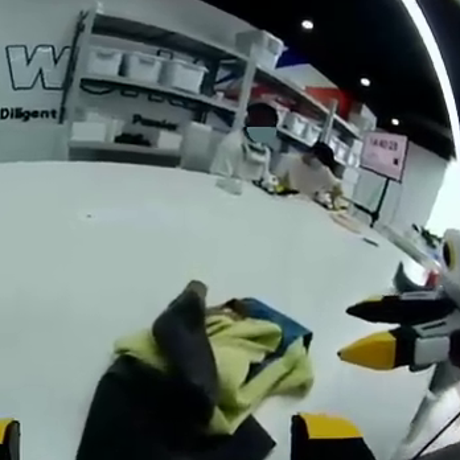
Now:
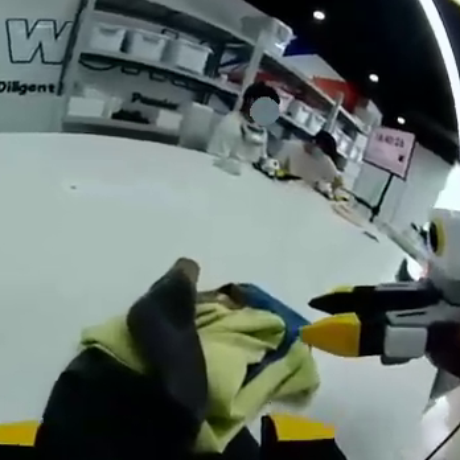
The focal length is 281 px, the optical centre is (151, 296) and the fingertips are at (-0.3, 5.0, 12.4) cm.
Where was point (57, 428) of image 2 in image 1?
[100, 419]
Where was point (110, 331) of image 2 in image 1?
[139, 341]
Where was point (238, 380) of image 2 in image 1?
[242, 376]
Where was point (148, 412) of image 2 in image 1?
[172, 402]
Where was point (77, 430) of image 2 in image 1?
[117, 418]
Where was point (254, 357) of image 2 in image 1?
[255, 358]
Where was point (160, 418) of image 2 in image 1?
[182, 406]
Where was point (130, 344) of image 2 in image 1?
[156, 351]
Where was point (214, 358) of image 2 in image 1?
[223, 360]
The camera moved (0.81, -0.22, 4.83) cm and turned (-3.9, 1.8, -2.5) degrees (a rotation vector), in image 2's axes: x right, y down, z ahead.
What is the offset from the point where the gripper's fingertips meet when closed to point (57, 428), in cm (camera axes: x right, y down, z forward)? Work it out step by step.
Match in image 1: (100, 419)
Lens distortion: too large to triangulate
Estimated depth ≈ 13.9 cm
Right of the camera ≈ -5.3 cm
Down from the camera ≈ 7.5 cm
Offset = (right, down, depth) − fingertips = (-5.3, 7.5, 13.9) − (-0.3, 5.0, 12.4) = (-5.0, 2.5, 1.5) cm
Is that point where the fingertips would close? no
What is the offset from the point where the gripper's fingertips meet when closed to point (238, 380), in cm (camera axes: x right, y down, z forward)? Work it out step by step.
Match in image 1: (242, 376)
Lens distortion: too large to triangulate
Estimated depth ≈ 17.0 cm
Right of the camera ≈ 5.7 cm
Down from the camera ≈ 5.4 cm
Offset = (right, down, depth) − fingertips = (5.7, 5.4, 17.0) − (-0.3, 5.0, 12.4) = (6.0, 0.4, 4.6) cm
Is that point where the fingertips would close? no
